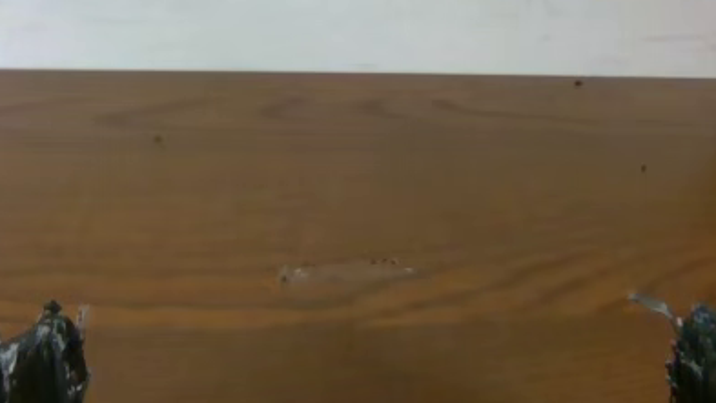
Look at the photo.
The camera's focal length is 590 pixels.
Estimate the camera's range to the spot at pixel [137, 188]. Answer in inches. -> Its depth is about 16.6 inches.
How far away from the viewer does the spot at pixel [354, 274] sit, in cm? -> The depth is 36.5 centimeters.
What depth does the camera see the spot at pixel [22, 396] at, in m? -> The depth is 0.083 meters.
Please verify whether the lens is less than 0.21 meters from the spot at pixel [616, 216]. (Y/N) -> N.
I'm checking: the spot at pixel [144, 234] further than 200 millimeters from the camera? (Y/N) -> Y.
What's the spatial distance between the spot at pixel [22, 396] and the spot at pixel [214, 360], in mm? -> Somewhere around 232 millimeters.
